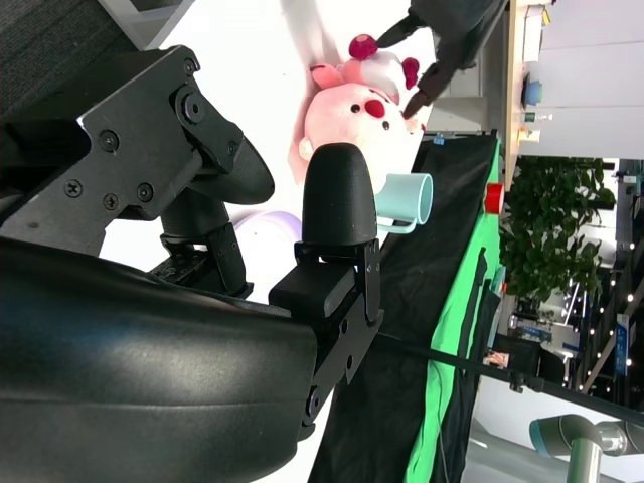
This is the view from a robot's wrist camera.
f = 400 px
Q: Pixel 360,119 is how far from the camera (cm)? Format: JSON
A: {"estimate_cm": 42.9}
